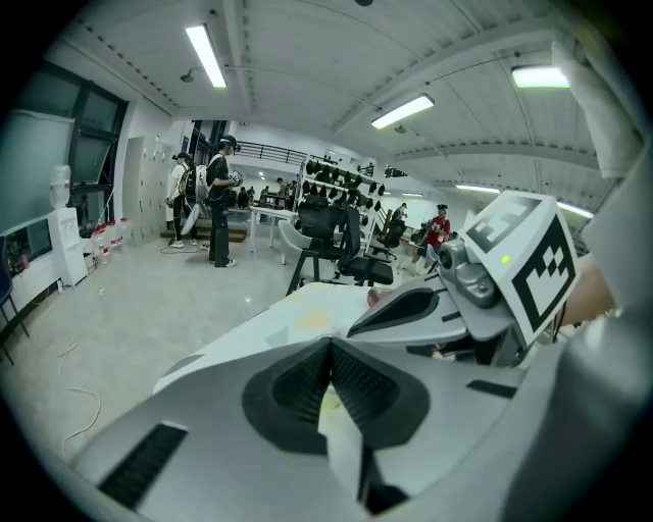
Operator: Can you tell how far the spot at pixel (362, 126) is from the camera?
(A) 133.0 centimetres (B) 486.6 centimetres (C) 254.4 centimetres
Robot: (C)
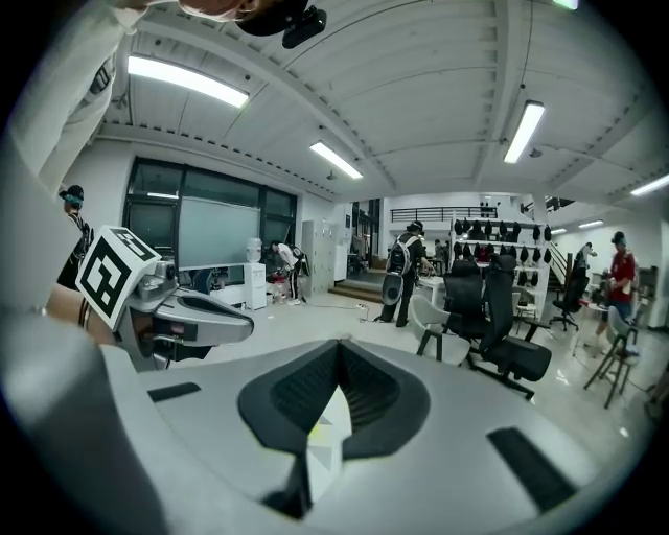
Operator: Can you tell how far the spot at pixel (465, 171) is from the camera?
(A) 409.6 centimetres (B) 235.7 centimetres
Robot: (B)
